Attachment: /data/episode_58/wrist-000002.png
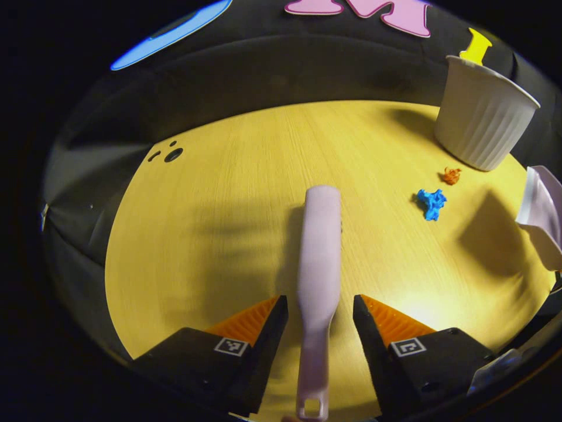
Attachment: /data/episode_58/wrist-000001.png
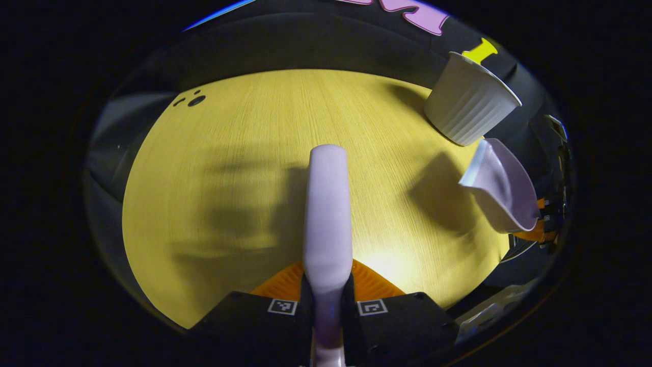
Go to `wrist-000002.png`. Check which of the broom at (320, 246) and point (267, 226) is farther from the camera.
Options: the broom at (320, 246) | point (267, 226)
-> point (267, 226)
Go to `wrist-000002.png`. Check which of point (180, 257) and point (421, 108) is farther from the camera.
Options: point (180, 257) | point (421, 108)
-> point (421, 108)
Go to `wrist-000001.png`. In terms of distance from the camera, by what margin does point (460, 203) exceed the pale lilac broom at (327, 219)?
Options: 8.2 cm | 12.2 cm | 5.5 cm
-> 8.2 cm
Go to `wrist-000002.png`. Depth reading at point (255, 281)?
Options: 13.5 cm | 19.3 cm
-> 19.3 cm
